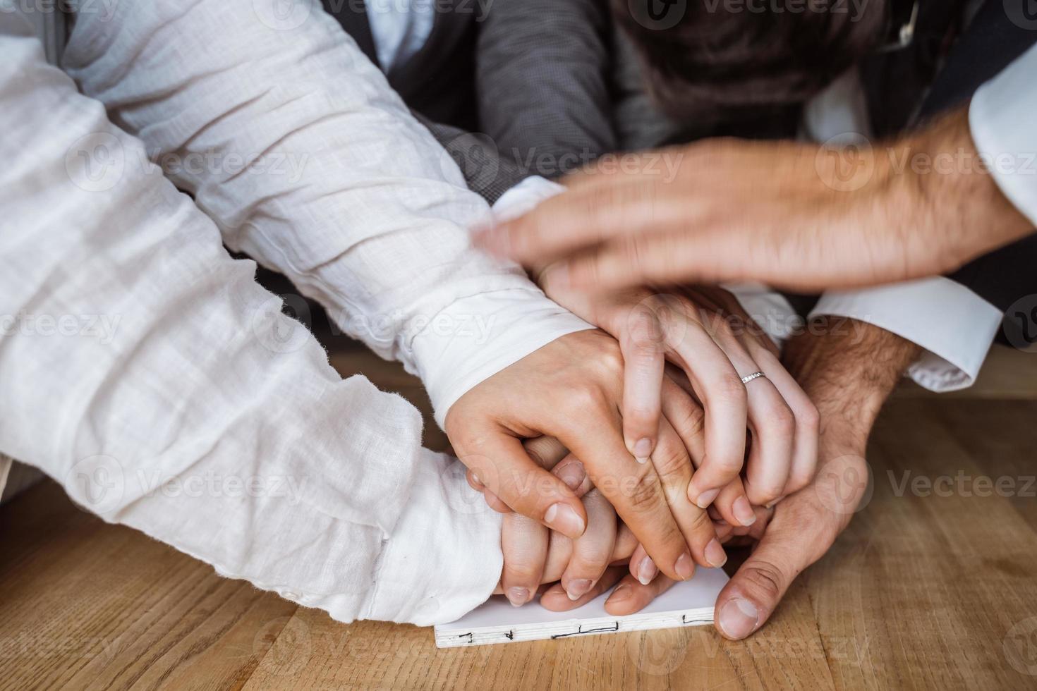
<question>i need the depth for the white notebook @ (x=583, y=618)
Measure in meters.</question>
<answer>0.498m.</answer>
